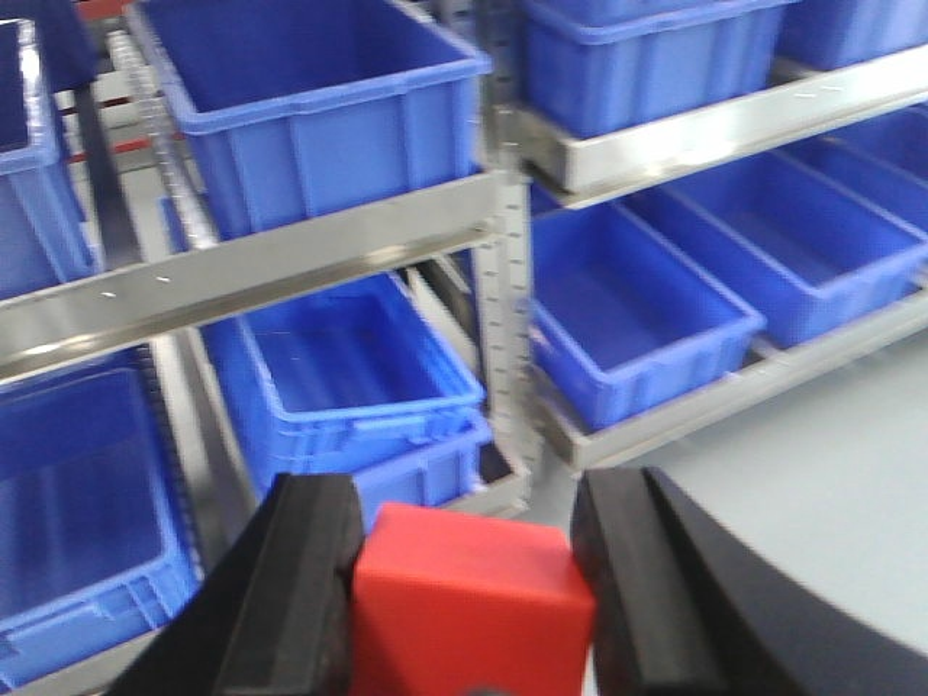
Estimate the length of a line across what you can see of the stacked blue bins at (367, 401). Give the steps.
True size ≈ 40.1 cm
Edges: (237, 441), (470, 370)
Apparent size = √((470 − 237)² + (441 − 370)²) = 244 px
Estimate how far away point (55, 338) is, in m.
0.808
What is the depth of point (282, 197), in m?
0.856
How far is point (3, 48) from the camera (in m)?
1.024
